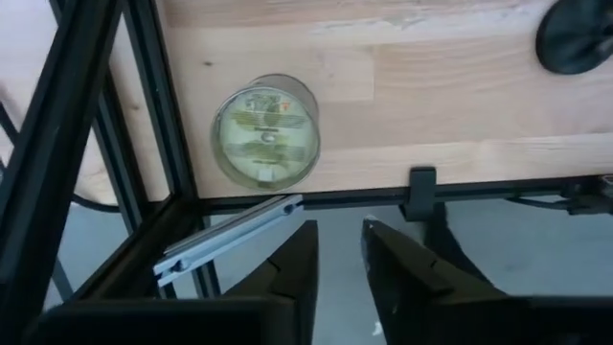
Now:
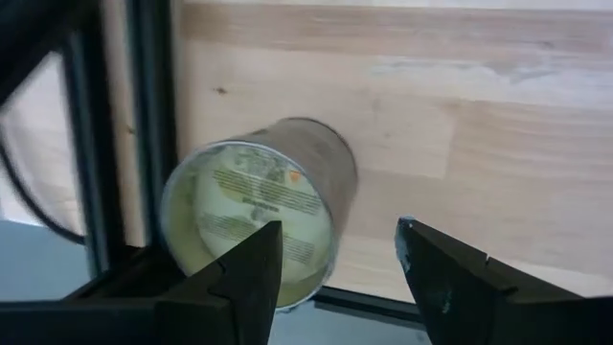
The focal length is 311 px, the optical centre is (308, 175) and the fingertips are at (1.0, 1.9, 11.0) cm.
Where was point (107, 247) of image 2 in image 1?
[137, 203]
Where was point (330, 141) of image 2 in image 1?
[297, 85]
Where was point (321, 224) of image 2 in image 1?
[307, 132]
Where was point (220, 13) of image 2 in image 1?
[194, 5]
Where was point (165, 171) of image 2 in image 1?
[176, 131]
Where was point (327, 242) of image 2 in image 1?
[312, 143]
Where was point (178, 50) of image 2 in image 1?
[167, 37]
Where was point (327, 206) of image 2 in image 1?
[311, 119]
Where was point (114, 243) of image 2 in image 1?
[140, 200]
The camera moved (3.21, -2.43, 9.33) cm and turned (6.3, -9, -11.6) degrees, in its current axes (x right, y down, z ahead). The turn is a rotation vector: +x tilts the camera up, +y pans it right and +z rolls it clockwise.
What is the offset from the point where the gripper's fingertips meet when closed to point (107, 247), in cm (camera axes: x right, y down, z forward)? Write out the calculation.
In image 1: (137, 203)
Lens distortion: small
Corrected for the turn = (137, 203) rotated by (-6.3, 9, 11.6) degrees = (189, 206)
Shift in x = 189 - 107 = 82 px
Pixels from centre = 189 - 308 = -119 px
Depth = (focal length * move right - pixels from centre * move ahead) / shift = (311 * 3.21 - (-119) * 9.33) / 82 = (998.31 - (-1110.27)) / 82 = 2108.58 / 82 = 25.7 cm
Right of the camera: about -16.8 cm
Down from the camera: about 6.0 cm
From the fingertips = (right, down, depth) - fingertips = (-16.8, 6.0, 25.7) - (1.0, 1.9, 11.0) = (-17.8, 4.1, 14.7) cm
Between the fingers? no
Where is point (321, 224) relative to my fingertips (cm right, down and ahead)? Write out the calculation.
In image 1: (307, 132)
Lens distortion: small
Corrected for the turn = (307, 132) rotated by (-6.3, 9, 11.6) degrees = (361, 172)
Shift in y = 172 - 224 = -52 px
Pixels from centre = 172 - 175 = -3 px
Depth = (focal length * move down - pixels from centre * move ahead) / shift = (311 * (-2.43) - (-3) * 9.33) / (-52) = (-755.73 - (-27.99)) / (-52) = -727.74 / (-52) = 14.0 cm
Right of the camera = (x - centre x) * depth / focal length = (321 - 308) * 14.0 / 311 = 0.6 cm
Down from the camera = (y - centre y) * depth / focal length = (224 - 175) * 14.0 / 311 = 2.2 cm
From the fingertips = (right, down, depth) - fingertips = (0.6, 2.2, 14.0) - (1.0, 1.9, 11.0) = (-0.4, 0.3, 3.0) cm
Between the fingers? no
